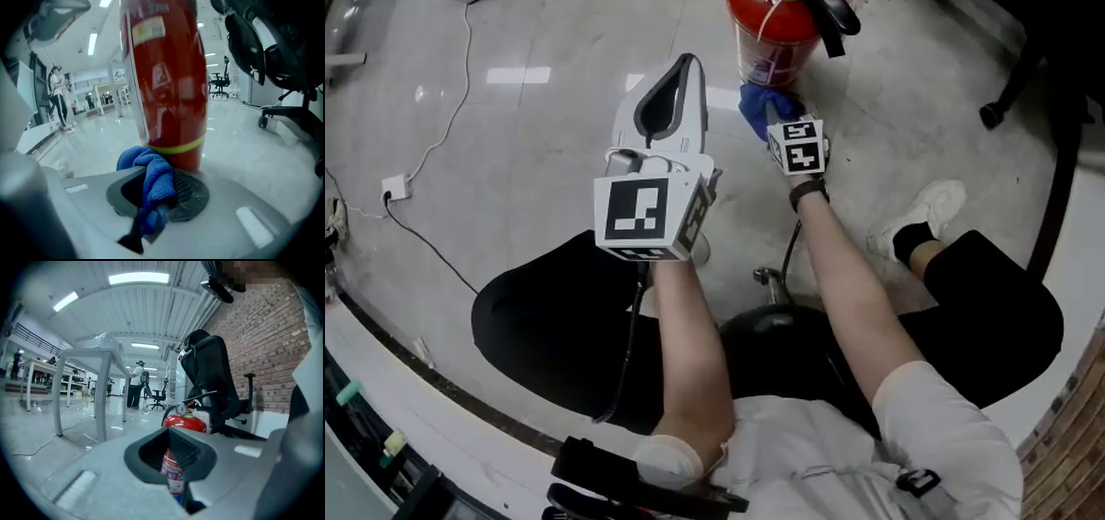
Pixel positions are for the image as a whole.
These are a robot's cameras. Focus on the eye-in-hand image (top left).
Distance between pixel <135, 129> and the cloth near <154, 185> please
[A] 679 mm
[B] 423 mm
B

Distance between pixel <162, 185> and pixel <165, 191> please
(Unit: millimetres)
7 mm

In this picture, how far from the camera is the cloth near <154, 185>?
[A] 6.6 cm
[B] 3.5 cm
A

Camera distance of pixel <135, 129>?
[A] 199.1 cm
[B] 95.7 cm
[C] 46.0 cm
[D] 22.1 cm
C

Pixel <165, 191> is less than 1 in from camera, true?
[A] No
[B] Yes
A

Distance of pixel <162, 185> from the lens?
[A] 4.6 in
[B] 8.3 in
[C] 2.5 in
C

